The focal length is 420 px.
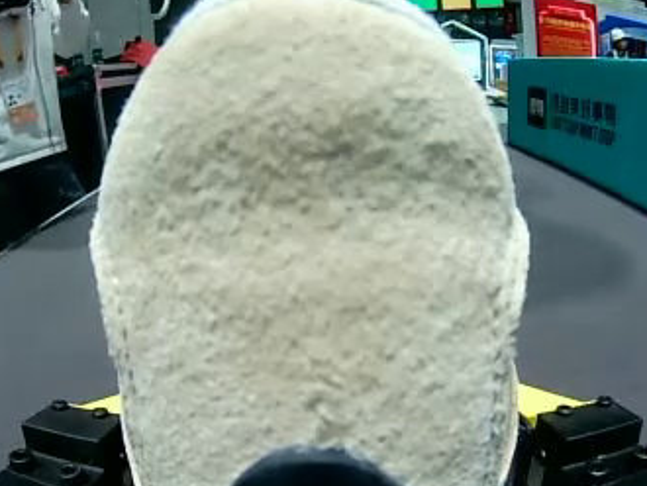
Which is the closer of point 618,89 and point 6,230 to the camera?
point 618,89

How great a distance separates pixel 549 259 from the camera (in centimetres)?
23.9

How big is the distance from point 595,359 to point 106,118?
2085 mm

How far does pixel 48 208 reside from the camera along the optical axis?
3.449 ft

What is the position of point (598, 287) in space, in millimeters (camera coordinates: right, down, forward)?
(159, 26, 201)

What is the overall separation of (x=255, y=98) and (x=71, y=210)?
0.506 metres

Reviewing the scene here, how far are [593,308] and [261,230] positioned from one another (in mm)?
203

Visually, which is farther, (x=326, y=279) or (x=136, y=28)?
(x=136, y=28)

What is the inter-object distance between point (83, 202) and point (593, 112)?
61.6 cm

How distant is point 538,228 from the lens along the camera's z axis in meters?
0.289

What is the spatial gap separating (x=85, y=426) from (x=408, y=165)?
0.080 metres

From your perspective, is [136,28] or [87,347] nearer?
[87,347]

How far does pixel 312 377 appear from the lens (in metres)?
0.049

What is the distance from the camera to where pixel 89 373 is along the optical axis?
16.6 cm

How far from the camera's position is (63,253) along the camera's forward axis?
31.0cm

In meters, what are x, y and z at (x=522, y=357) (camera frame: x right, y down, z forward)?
(0.085, 0.049, 0.159)

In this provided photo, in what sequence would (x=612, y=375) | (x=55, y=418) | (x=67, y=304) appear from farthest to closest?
(x=67, y=304) > (x=612, y=375) > (x=55, y=418)

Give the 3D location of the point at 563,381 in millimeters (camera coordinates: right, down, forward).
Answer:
(97, 56, 141)

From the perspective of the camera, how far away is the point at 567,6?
5.376 meters

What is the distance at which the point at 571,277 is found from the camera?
0.705ft

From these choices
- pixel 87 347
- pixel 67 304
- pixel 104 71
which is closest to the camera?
pixel 87 347

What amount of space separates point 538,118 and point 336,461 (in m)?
0.569

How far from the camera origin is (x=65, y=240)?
0.343 m
